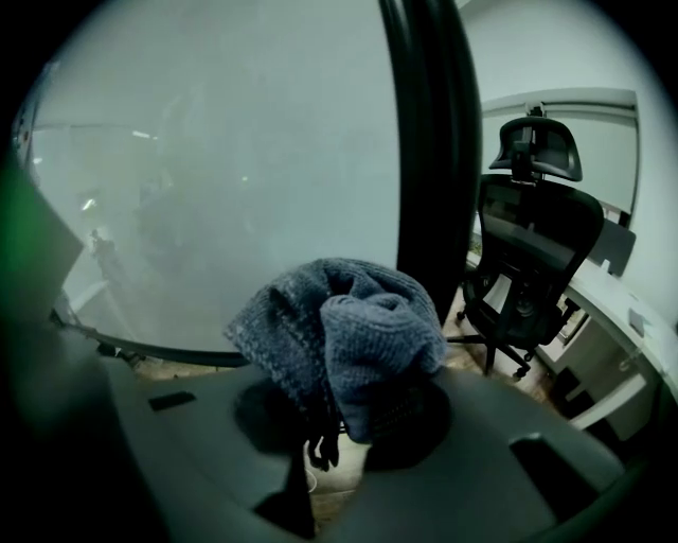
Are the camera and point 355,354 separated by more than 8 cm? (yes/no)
no
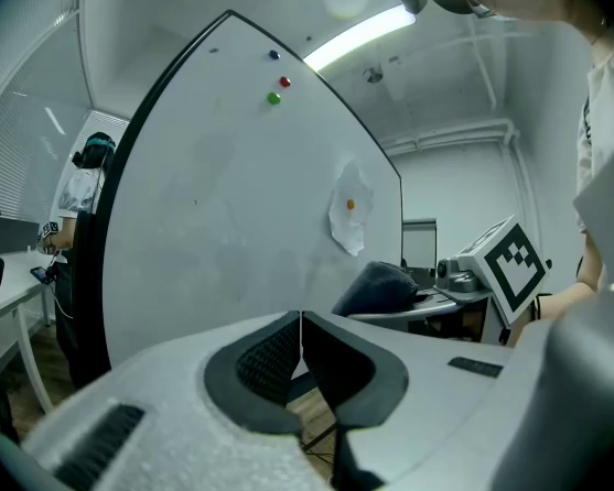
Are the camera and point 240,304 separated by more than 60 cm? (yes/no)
no
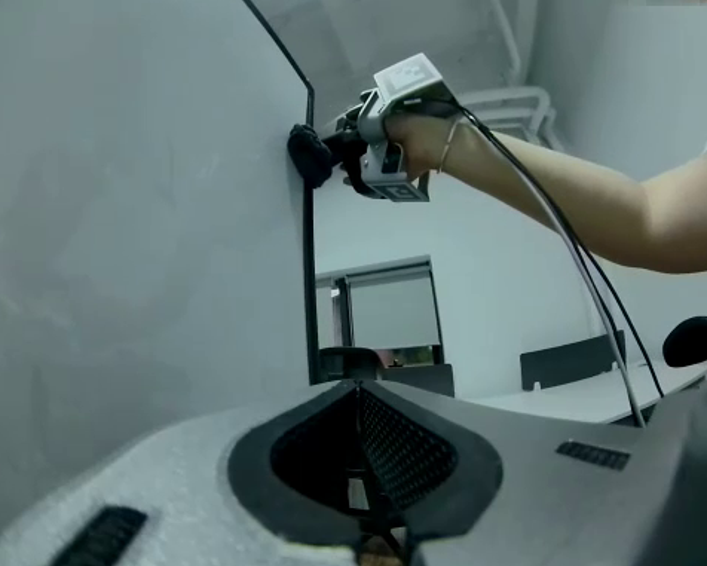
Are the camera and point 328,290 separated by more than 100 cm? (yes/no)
yes
